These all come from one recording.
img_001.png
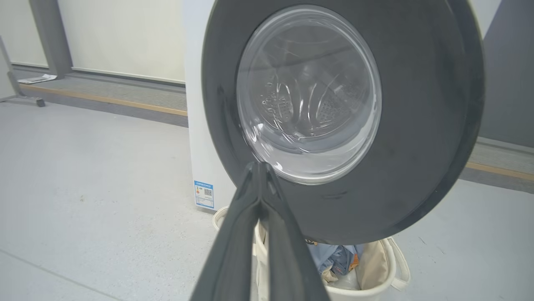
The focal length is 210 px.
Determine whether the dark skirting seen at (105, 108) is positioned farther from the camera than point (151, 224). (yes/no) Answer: Yes.
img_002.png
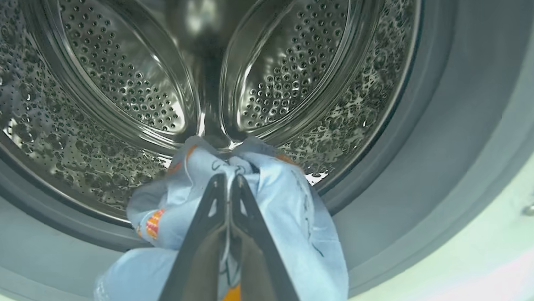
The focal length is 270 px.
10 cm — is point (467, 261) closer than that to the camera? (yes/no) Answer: No.
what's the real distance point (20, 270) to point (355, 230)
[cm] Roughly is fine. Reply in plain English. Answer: A string stretched from point (20, 270) to point (355, 230) would measure 23 cm.
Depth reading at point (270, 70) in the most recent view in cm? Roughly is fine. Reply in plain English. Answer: Point (270, 70) in the most recent view appears at a camera distance of 38 cm.
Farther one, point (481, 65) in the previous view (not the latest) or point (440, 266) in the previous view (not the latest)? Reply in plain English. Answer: Of point (481, 65) in the previous view (not the latest) and point (440, 266) in the previous view (not the latest), the more remote from the camera is point (440, 266) in the previous view (not the latest).
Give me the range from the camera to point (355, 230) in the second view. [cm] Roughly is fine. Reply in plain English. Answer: The picture puts point (355, 230) in the second view at a depth of 18 cm.
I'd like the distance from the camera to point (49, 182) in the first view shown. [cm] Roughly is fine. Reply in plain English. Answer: Point (49, 182) in the first view shown lies at roughly 80 cm from the camera.
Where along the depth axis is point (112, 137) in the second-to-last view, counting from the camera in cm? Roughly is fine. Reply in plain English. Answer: Point (112, 137) in the second-to-last view sits 115 cm from the camera.
